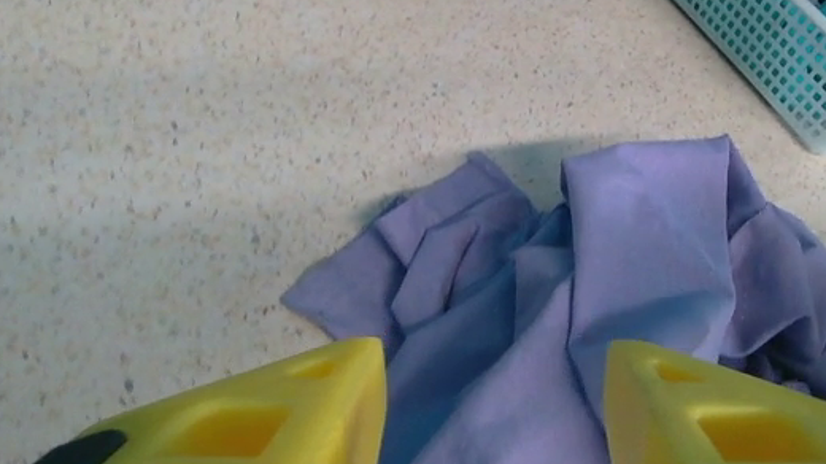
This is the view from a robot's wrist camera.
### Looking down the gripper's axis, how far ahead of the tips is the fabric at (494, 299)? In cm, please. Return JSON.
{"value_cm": 14.9}

